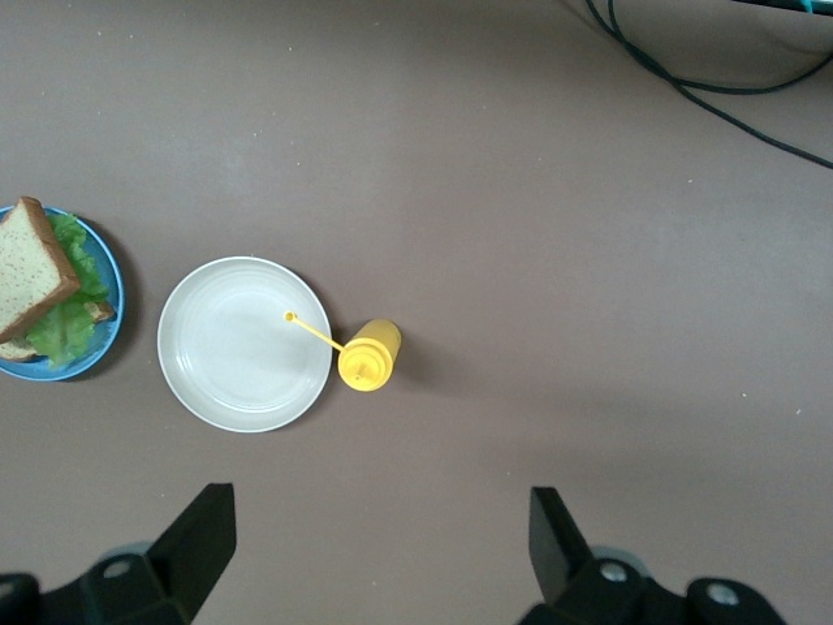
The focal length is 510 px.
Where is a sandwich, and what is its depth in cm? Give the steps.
Pixel: (54, 293)
Edges: (57, 215), (57, 365)
Size in pixels = 365 - 215 = 150 px
Real size ≈ 16.8 cm
Depth = focal length × real size / size in pixels = 510 × 16.8 / 150 = 57.1 cm
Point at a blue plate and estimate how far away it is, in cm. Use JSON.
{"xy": [35, 370], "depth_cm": 58.0}
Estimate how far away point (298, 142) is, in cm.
55.9
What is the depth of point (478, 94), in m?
0.546
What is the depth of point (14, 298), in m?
0.521
